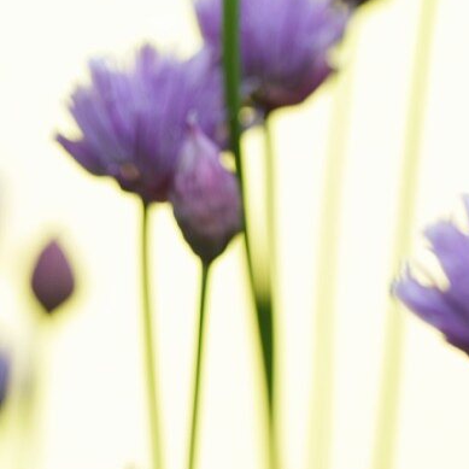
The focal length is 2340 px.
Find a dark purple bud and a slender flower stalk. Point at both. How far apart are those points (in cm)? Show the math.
Dark purple bud: pixel (206, 198), depth ≈ 29.5 cm
Slender flower stalk: pixel (148, 350), depth ≈ 32.3 cm
Offset across the image ≈ 2.5 cm
Depth offset = 32.3 - 29.5 = 2.8 cm
Total distance = √(offset across the image² + depth offset²) = √(2.5² + 2.8²) = 3.8 cm
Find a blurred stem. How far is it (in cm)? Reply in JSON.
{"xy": [327, 358], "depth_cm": 40.4}
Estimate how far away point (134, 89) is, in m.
0.32
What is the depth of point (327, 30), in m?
0.34
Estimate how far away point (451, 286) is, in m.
0.25
